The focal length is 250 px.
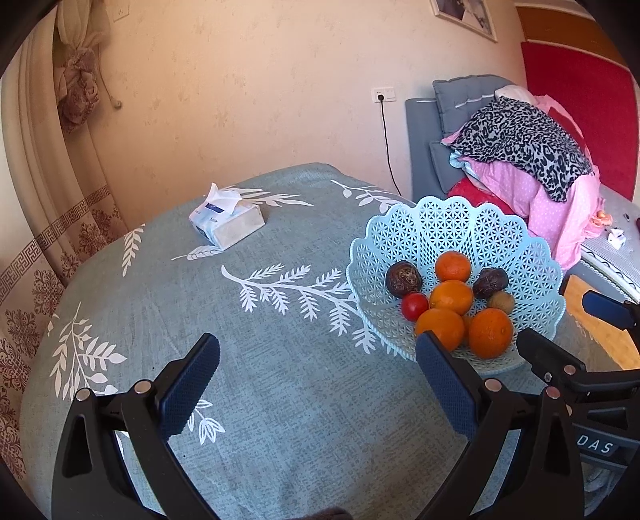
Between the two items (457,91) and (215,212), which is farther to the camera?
(457,91)

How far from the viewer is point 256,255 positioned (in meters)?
0.349

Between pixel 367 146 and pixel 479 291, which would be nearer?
pixel 479 291

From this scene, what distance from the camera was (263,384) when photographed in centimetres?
19.6

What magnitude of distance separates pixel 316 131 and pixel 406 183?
0.746 metres

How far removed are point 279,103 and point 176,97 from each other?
0.500 meters

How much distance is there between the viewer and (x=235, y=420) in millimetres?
170

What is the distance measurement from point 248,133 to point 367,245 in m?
1.040

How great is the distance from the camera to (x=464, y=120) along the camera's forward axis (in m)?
1.151

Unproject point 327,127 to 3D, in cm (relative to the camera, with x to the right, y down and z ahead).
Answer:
(5.4, -71.9, 115.8)

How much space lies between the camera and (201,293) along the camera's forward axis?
0.999 ft

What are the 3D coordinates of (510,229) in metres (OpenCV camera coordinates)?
(0.220, -0.039, 0.216)

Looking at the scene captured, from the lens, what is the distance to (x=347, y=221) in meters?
0.377

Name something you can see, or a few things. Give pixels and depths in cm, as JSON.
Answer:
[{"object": "tissue pack", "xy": [227, 219], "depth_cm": 36.2}]

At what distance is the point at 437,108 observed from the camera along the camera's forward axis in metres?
1.196

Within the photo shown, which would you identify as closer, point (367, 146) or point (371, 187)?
point (371, 187)

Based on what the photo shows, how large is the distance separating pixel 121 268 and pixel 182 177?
742 mm

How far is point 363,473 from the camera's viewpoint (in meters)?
0.121
